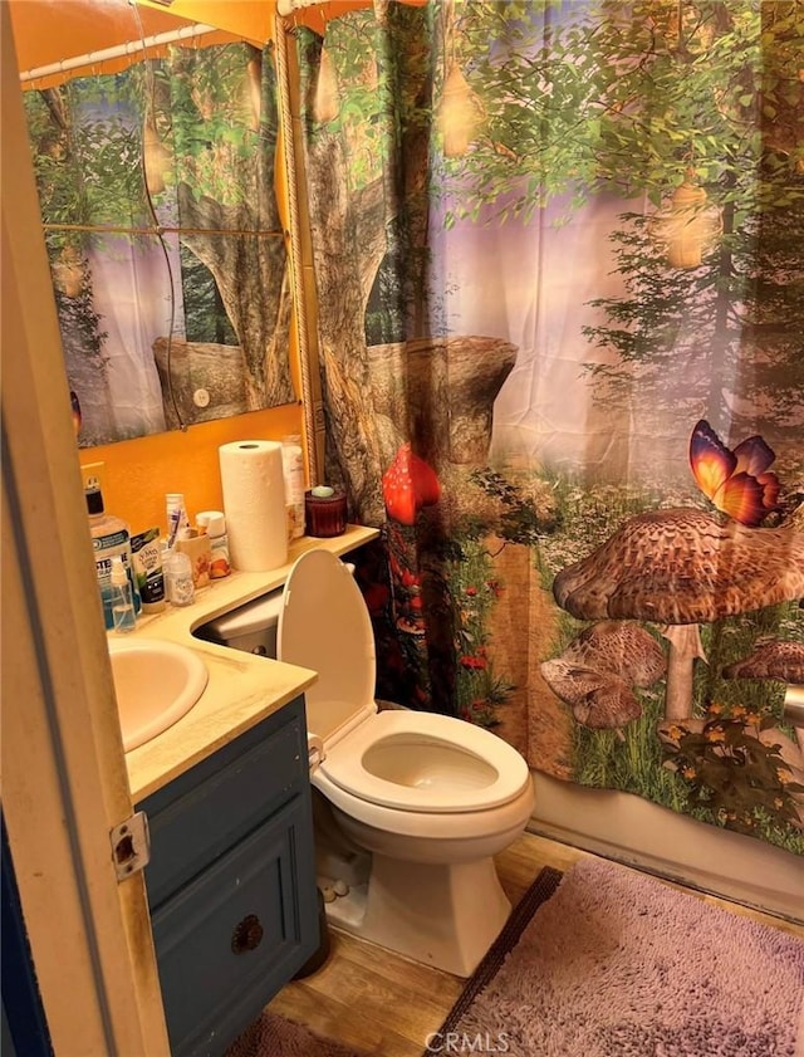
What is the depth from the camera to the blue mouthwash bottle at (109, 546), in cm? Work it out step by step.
Edge pixels: (94, 480), (119, 628)
True size across the view ≈ 28.8 cm
Size in the image = √((119 − 94)² + (628 − 480)²) = 150 px
Focal length ≈ 790 px
Distance from the camera = focal length × true size / size in the image = 790 × 28.8 / 150 = 151.7 cm
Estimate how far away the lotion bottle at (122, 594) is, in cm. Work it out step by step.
Edge pixels: (118, 556), (125, 632)
True size across the view ≈ 14.5 cm
Size in the image = √((125 − 118)² + (632 − 556)²) = 76 px
Distance from the camera = focal length × true size / size in the image = 790 × 14.5 / 76 = 150.7 cm
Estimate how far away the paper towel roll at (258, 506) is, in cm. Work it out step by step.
Edge pixels: (249, 440), (260, 572)
True size across the view ≈ 30.1 cm
Size in the image = √((260 − 249)² + (572 − 440)²) = 132 px
Distance from the camera = focal length × true size / size in the image = 790 × 30.1 / 132 = 180.1 cm
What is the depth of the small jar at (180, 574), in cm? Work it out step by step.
Edge pixels: (174, 548), (181, 607)
True size across the view ≈ 12.2 cm
Size in the image = √((181 − 174)² + (607 − 548)²) = 59 px
Distance from the camera = focal length × true size / size in the image = 790 × 12.2 / 59 = 163.4 cm
